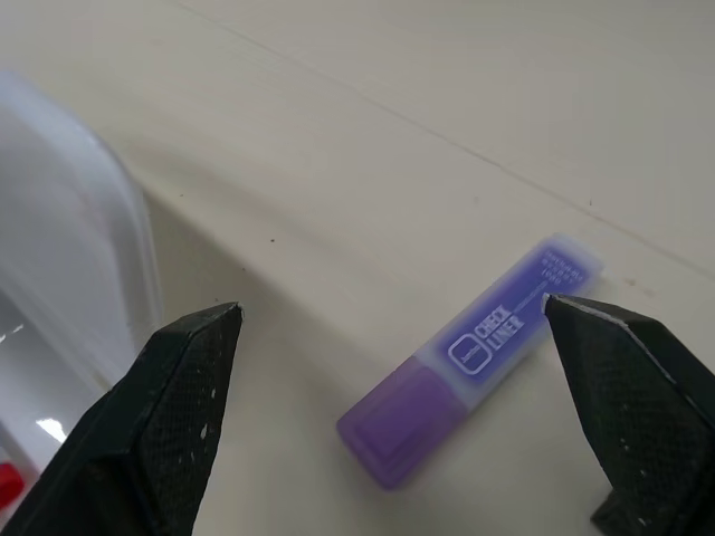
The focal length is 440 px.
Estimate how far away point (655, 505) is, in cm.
6.5
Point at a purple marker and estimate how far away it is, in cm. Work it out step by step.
Location: (420, 402)
Edge pixels: (444, 327), (499, 382)
Span in pixels = sqrt((499 - 444)^2 + (382 - 327)^2) = 78 px
True span ≈ 2.7 cm
Distance = focal length * true span / span in pixels = 440 * 2.7 / 78 = 15.2 cm
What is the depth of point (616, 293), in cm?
17.5
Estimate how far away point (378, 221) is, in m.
0.199
